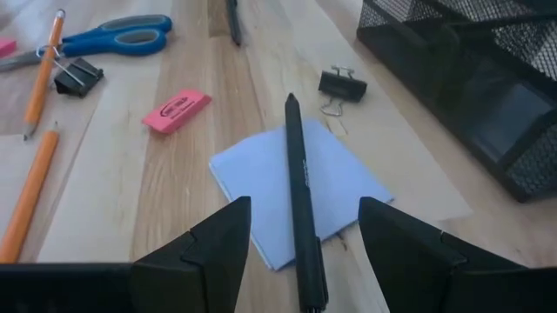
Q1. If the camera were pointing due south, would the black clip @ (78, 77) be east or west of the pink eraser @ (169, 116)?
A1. east

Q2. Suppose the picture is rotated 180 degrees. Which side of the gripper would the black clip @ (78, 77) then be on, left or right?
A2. right

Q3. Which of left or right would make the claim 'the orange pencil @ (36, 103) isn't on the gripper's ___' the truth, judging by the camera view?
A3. right

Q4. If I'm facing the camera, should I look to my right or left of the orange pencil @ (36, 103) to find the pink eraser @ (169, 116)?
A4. left

